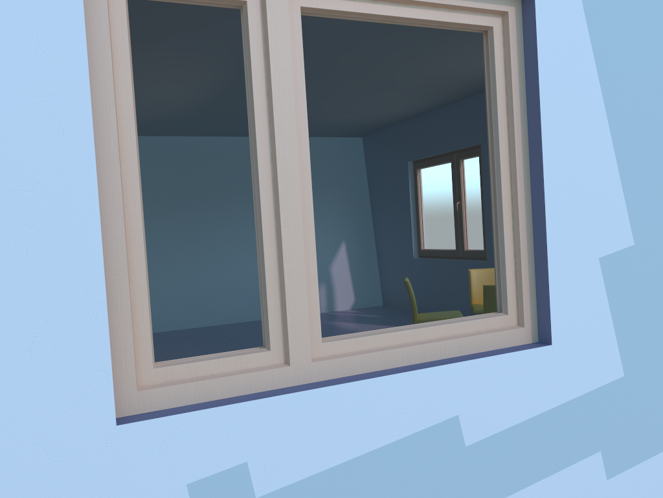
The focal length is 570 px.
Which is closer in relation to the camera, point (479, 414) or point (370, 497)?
point (370, 497)

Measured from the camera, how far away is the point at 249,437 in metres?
1.61

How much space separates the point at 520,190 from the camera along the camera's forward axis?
2.09 meters

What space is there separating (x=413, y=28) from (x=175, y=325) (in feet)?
16.2

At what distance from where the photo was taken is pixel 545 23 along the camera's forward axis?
6.70 ft

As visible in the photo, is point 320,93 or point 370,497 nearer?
point 370,497

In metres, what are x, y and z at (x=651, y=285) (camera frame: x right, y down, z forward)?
(1.27, 0.14, 2.27)

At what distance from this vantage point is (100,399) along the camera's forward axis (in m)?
1.45

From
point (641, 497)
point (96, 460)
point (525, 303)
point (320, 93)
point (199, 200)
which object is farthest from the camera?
point (199, 200)

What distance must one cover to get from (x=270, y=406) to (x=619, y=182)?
61.5 inches

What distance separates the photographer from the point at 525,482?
202cm

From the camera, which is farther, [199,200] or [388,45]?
[199,200]

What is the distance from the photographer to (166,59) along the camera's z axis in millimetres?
4263

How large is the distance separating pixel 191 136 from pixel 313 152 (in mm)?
1736

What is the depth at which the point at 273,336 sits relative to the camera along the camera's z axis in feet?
5.70

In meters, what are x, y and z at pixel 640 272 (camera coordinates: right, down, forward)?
(1.21, 0.09, 2.25)

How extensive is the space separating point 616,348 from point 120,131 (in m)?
1.92

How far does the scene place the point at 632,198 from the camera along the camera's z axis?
223 centimetres

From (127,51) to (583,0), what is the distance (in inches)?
63.9

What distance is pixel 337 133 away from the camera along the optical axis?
808cm

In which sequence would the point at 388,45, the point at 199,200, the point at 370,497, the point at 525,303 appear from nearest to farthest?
the point at 370,497 → the point at 525,303 → the point at 388,45 → the point at 199,200

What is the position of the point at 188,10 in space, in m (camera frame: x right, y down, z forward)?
(-0.84, -1.39, 3.35)

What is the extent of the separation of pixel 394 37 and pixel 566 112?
226cm
